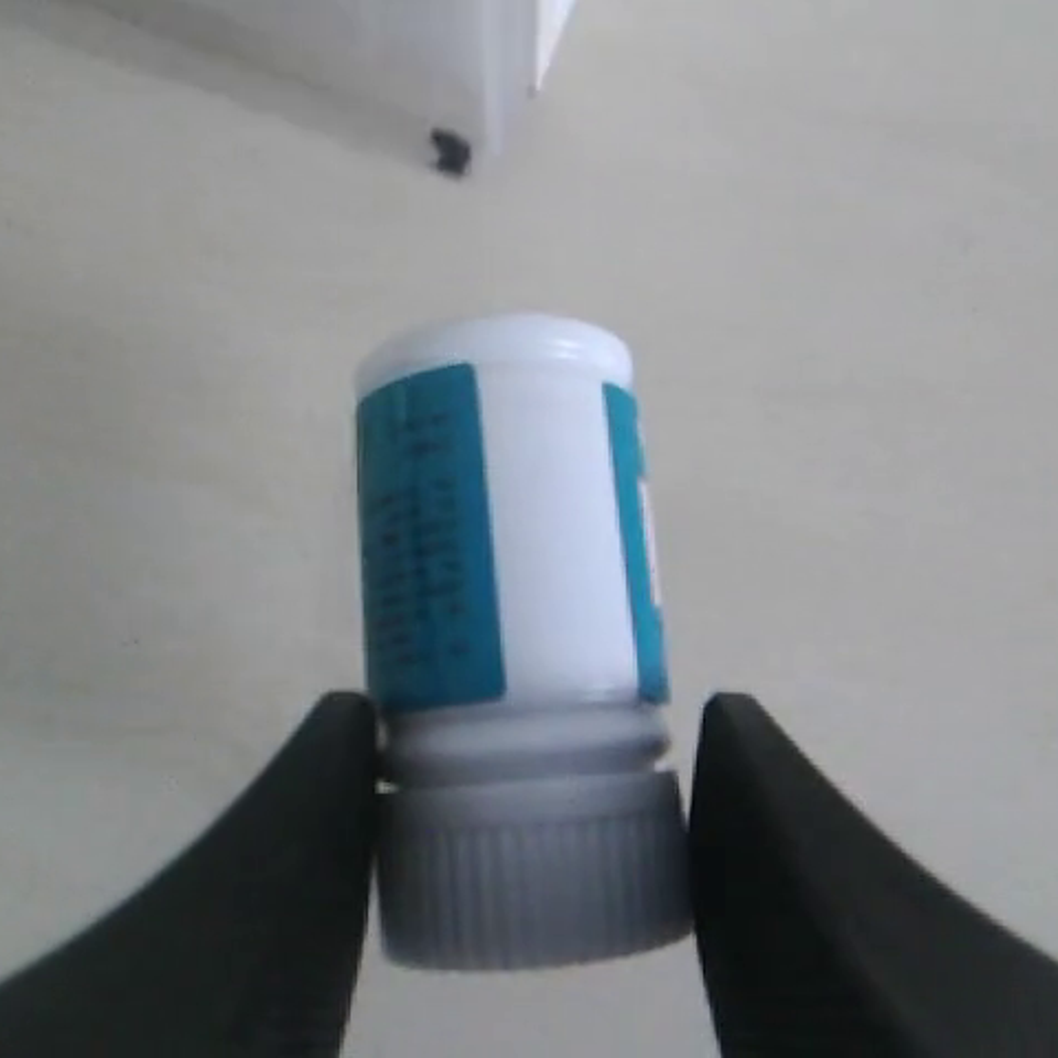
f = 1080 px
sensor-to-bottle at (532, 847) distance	10.0 cm
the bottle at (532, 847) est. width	3.1 cm
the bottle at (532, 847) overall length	6.4 cm
